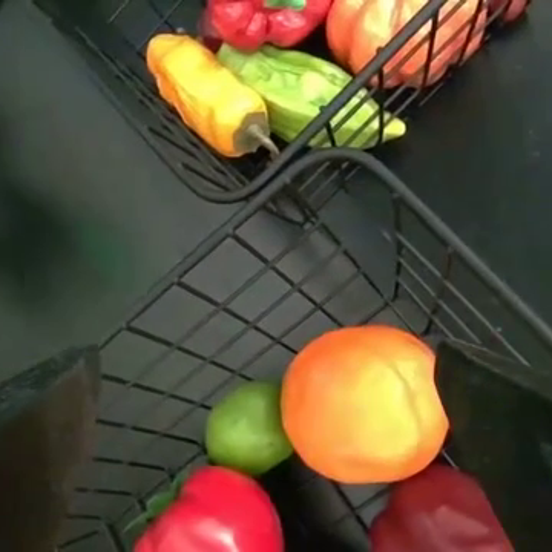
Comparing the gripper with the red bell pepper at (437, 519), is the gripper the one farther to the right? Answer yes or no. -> No.
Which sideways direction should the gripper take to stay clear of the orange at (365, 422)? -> left
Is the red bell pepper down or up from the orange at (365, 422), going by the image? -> down
